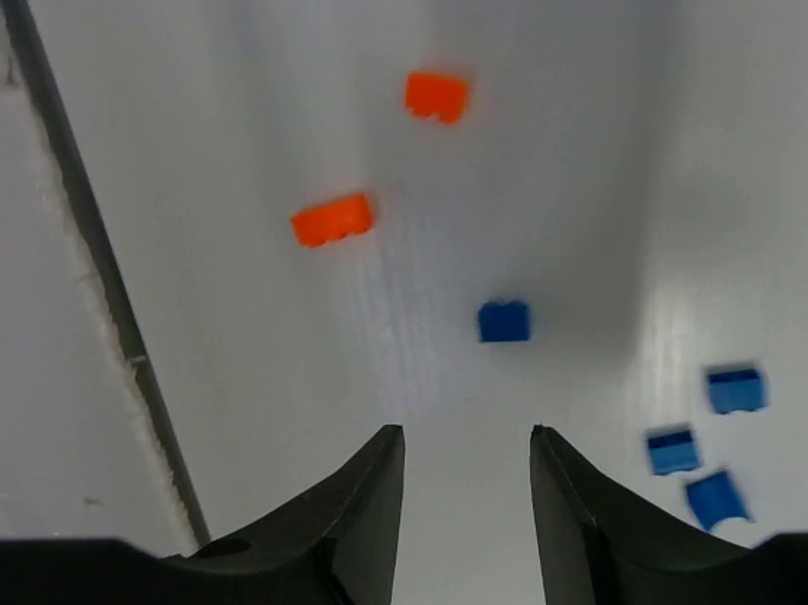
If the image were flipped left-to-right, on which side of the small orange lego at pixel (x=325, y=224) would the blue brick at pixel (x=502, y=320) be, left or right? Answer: left
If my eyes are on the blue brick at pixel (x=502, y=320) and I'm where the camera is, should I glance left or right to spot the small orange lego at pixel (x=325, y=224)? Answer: left
